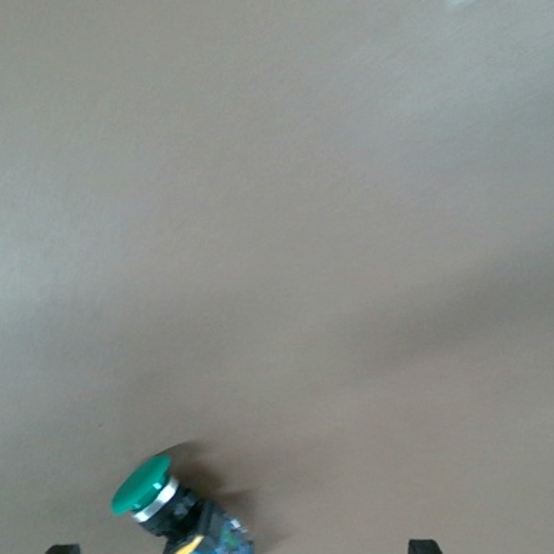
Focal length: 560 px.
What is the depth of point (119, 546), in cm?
31.9
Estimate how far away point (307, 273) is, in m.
0.276
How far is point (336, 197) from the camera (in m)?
0.266
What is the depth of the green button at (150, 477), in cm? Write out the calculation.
Real size: about 3.8 cm
Edge pixels: (117, 515), (168, 457)
Size in the image = sqrt((168 - 117)^2 + (515 - 457)^2) = 77 px
Depth = focal length * real size / size in the image = 560 * 3.8 / 77 = 27.6 cm
